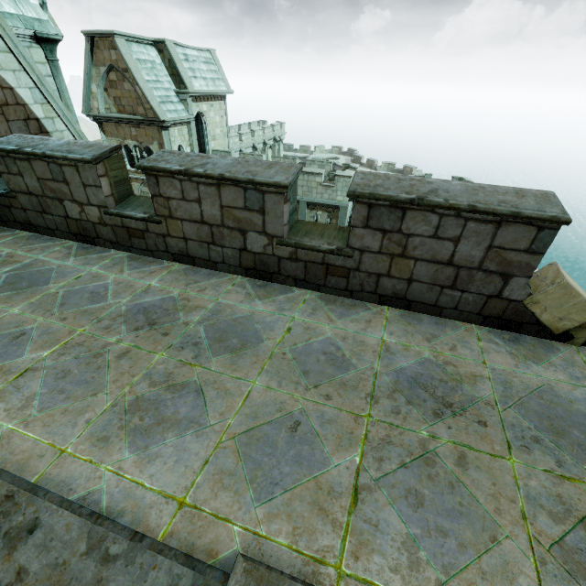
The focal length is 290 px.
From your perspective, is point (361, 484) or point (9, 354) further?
point (9, 354)

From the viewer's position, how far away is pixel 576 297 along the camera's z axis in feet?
11.5

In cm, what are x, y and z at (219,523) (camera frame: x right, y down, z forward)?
(-55, 171, 218)

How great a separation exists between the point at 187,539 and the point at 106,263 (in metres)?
4.58

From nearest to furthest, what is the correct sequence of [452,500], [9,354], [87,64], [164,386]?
[452,500]
[164,386]
[9,354]
[87,64]

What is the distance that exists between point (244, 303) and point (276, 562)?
2.96m

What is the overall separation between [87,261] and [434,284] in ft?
18.7

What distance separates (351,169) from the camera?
23.0 m

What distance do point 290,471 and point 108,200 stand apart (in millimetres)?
5056

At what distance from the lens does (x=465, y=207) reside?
335 centimetres

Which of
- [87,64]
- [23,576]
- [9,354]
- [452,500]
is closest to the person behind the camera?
[23,576]

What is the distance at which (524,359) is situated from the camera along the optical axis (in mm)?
3643

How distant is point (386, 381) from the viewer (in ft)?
10.8

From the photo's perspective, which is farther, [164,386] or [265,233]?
[265,233]

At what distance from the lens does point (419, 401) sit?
3.09 m

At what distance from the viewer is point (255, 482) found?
2.40 metres

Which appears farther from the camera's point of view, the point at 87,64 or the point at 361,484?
the point at 87,64

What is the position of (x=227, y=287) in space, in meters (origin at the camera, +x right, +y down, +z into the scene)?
(-1.05, -0.10, 4.69)

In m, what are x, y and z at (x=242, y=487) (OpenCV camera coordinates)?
(-0.41, 1.58, 2.37)

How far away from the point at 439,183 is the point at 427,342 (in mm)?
2053

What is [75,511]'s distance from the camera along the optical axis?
2.13 metres

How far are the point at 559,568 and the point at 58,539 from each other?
3467mm

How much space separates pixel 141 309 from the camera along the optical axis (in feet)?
13.6
